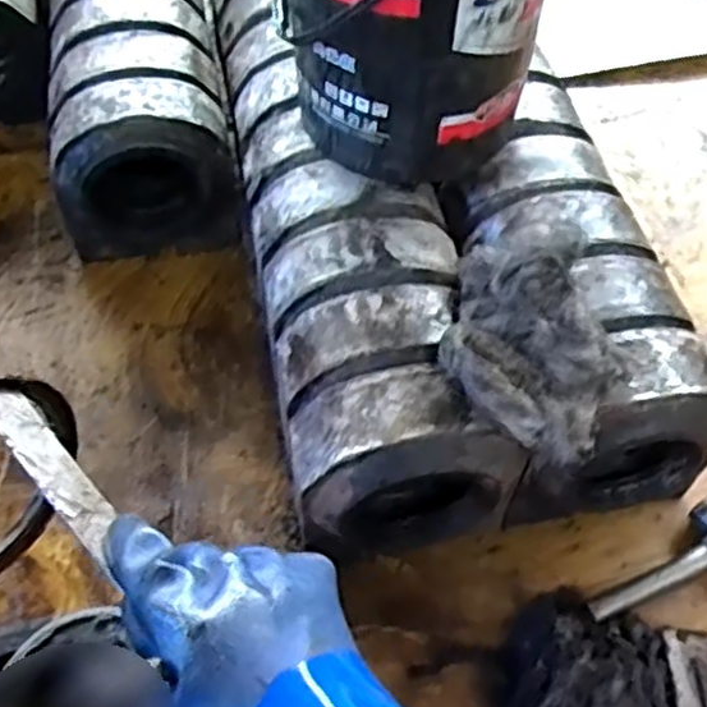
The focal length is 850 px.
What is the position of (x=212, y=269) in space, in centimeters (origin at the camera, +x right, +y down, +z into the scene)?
(-19.9, -12.0, 120.6)

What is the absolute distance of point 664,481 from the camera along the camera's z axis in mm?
919

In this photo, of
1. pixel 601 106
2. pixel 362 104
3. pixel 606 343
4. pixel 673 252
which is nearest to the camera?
pixel 606 343

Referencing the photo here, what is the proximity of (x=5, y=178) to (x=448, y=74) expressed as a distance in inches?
29.68

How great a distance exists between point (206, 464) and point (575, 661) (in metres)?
0.460

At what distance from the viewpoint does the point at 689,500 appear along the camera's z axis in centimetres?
101.9

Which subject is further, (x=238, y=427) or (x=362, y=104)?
(x=238, y=427)

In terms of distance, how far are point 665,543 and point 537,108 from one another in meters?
0.546

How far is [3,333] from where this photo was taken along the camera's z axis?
3.760ft

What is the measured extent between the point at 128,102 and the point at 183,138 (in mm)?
79

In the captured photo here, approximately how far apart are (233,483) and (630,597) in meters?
0.463

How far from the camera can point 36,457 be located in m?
0.490

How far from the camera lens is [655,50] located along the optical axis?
1536mm

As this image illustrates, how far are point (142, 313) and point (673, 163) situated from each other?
0.864 meters

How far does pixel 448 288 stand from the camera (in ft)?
2.993

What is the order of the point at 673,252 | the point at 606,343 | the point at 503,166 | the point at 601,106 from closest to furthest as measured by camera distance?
the point at 606,343, the point at 503,166, the point at 673,252, the point at 601,106

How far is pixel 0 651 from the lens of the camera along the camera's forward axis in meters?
0.787

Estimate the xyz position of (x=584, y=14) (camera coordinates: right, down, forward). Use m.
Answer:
(0.425, -0.622, 1.532)

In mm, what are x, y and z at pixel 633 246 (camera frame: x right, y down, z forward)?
(313, -121, 947)

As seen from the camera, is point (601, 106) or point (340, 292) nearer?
point (340, 292)

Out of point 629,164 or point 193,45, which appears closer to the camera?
point 193,45

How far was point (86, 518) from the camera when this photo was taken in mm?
466

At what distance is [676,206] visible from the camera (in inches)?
51.32
